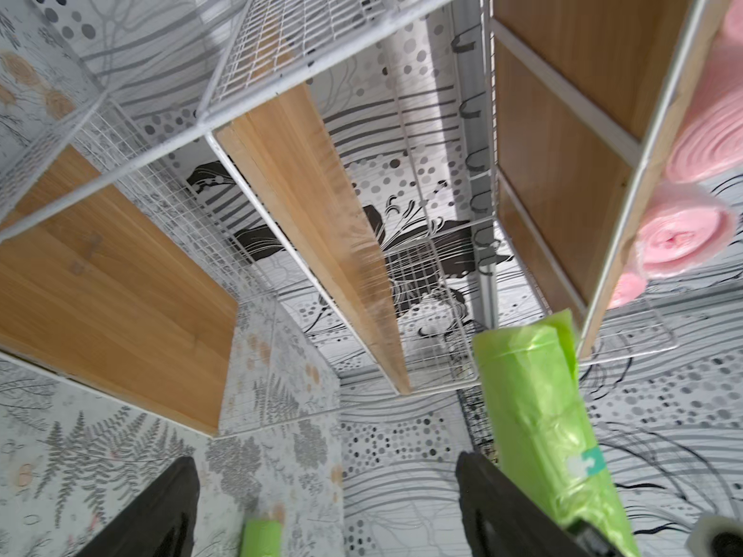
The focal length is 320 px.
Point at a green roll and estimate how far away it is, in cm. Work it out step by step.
Position in the image: (260, 550)
Edge pixels: (242, 543), (280, 544)
Size in the image = √((280 - 242)² + (544 - 543)²) = 38 px
True size ≈ 4.7 cm
Depth = focal length × true size / size in the image = 320 × 4.7 / 38 = 39.6 cm
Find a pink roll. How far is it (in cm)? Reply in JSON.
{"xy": [687, 230], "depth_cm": 17.7}
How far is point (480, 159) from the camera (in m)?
0.44
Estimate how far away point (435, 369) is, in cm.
84.2
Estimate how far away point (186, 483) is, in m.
0.09
